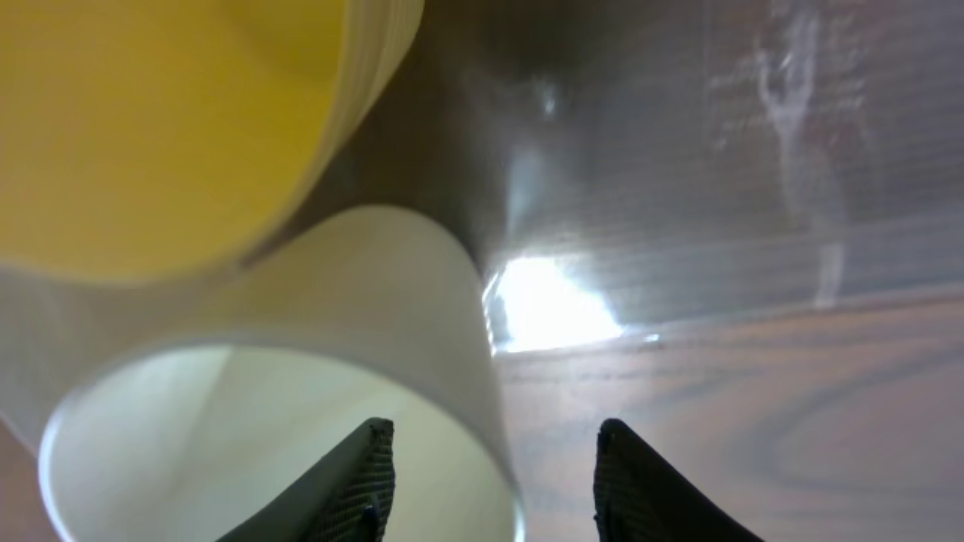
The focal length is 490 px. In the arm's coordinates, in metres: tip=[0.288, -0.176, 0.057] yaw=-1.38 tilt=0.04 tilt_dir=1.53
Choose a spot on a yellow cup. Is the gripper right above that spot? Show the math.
Yellow cup: at (232, 77)
Going straight down, the gripper lands at: (491, 287)
Error right in the image ≈ -0.070 m
Error up in the image ≈ 0.062 m
Image right, in the arm's axes = (cos(yaw), sin(yaw)) = (cos(-1.38), sin(-1.38)) = (0.190, -0.982)
Image up, in the arm's axes = (-sin(yaw), cos(yaw)) = (0.982, 0.190)
Move = error right × image right + error up × image up = -0.070 × (0.190, -0.982) + 0.062 × (0.982, 0.190) = (0.048, 0.081) m
Target = tip + move = (0.288, -0.176) + (0.048, 0.081) = (0.336, -0.095) m
Distance to move = √(0.048² + 0.081²) = 0.094 m
Lined up (within 0.02 m)? 0.094 ≥ 0.02, so no
